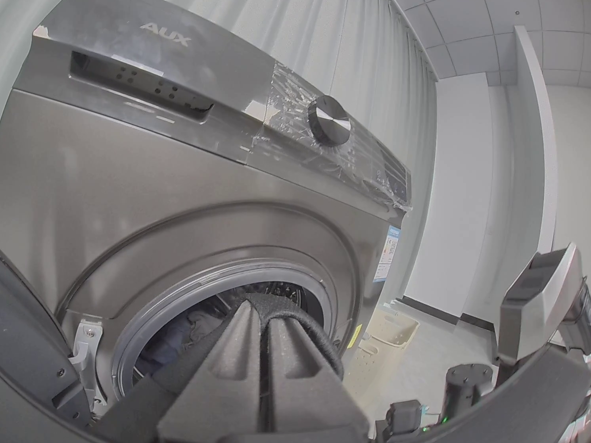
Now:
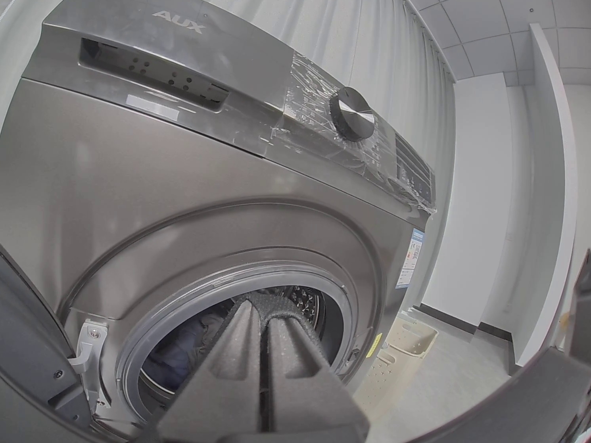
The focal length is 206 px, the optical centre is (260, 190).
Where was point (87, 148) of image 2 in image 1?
[79, 158]
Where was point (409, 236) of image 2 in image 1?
[385, 233]
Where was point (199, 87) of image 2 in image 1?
[184, 96]
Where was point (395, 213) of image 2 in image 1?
[371, 212]
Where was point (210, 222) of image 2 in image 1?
[196, 224]
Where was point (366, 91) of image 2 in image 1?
[348, 91]
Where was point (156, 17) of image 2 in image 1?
[144, 29]
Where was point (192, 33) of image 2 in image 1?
[179, 46]
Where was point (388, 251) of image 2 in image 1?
[366, 247]
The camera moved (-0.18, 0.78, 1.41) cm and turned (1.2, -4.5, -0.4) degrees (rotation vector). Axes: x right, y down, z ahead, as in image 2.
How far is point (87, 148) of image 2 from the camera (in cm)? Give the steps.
In image 1: (79, 158)
Lens distortion: too large to triangulate
Depth ≈ 11.7 cm
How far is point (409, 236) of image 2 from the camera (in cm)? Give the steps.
In image 1: (385, 233)
Lens distortion: too large to triangulate
Depth ≈ 30.3 cm
